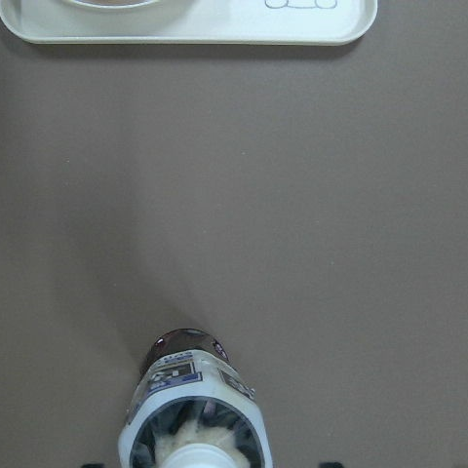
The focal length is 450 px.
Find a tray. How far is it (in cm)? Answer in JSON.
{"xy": [40, 21], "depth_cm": 36.6}
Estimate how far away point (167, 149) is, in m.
0.361
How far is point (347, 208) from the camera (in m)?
0.358
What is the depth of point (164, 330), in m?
0.349
